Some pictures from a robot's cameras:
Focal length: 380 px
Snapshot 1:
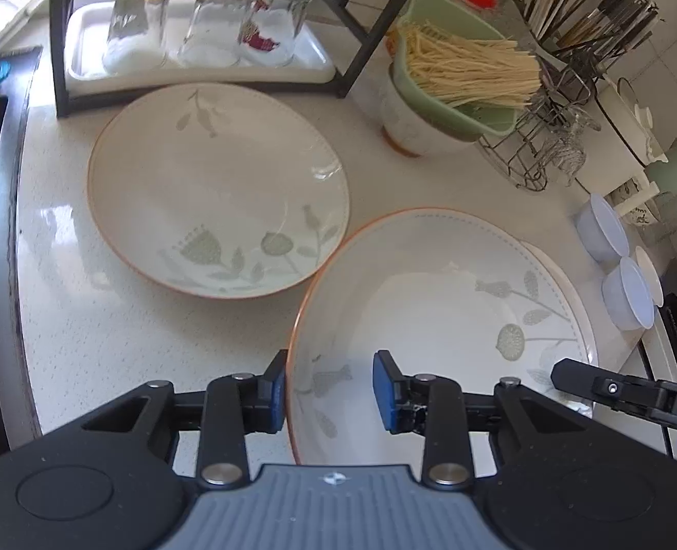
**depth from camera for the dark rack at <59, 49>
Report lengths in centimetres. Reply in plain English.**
Looks like 17.9 cm.

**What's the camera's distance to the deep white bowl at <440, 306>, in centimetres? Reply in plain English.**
Close to 18.2 cm.

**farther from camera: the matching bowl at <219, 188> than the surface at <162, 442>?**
Yep

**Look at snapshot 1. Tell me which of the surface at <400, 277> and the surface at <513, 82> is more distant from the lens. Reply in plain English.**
The surface at <513, 82> is more distant.

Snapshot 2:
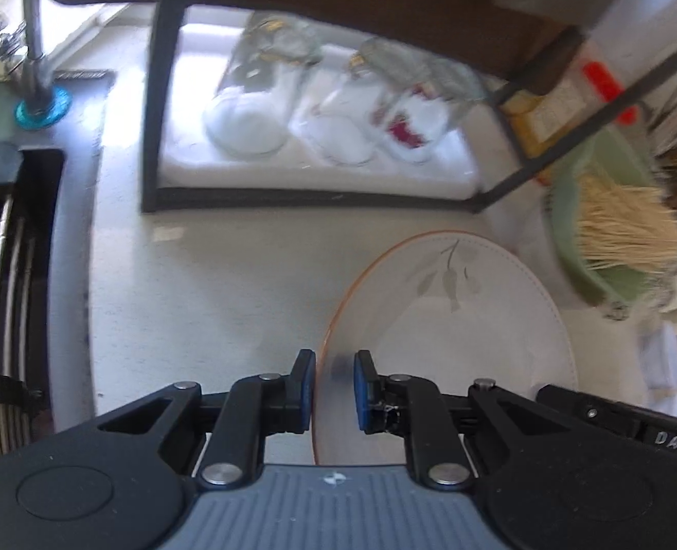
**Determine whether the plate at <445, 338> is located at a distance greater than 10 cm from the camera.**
Yep

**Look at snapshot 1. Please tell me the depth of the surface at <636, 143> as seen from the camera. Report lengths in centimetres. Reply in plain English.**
Around 49.3 cm.

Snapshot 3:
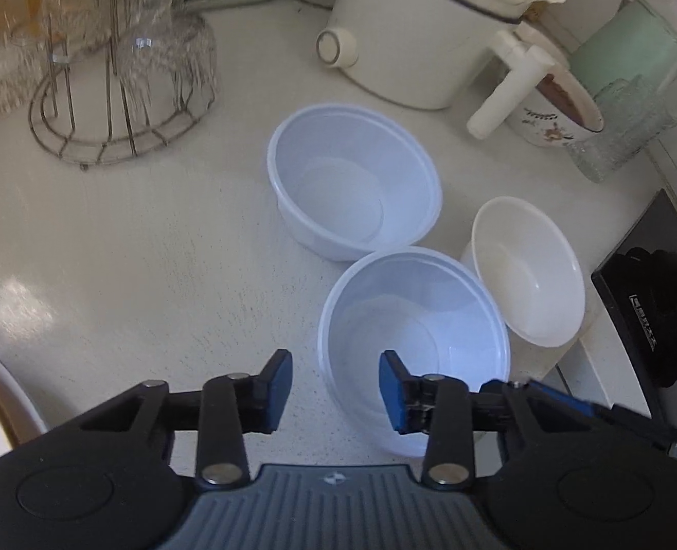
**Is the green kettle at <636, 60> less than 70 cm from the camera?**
Yep

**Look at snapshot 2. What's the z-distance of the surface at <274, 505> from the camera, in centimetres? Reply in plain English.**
5.2 cm or so.

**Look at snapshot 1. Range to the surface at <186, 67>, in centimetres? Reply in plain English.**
The surface at <186, 67> sits about 28.3 cm away.

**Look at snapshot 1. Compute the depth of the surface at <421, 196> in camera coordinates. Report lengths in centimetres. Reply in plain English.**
Estimated at 37.0 cm.

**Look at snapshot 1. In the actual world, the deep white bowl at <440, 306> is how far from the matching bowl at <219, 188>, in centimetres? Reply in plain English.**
They're about 18.1 cm apart.

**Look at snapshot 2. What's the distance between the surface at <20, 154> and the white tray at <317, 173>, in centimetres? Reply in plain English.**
Roughly 20.5 cm.

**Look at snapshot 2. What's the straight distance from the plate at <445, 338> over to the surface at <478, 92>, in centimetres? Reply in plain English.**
Roughly 20.2 cm in a straight line.

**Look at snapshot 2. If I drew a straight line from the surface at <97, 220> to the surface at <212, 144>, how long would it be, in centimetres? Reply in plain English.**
approx 8.8 cm

